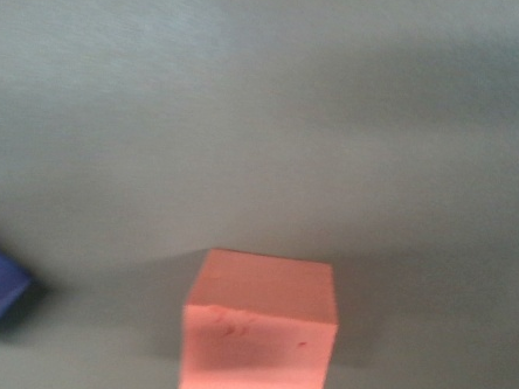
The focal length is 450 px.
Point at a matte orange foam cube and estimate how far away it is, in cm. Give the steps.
Position in the image: (261, 313)
Endpoints: (184, 330), (331, 350)
Size in pixels = sqrt((331 - 184)^2 + (350 - 330)^2) = 148 px
Physical size ≈ 6.1 cm
Distance = focal length * physical size / size in pixels = 450 * 6.1 / 148 = 18.5 cm
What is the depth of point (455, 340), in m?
0.24
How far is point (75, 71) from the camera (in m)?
0.21
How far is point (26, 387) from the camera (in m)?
0.29
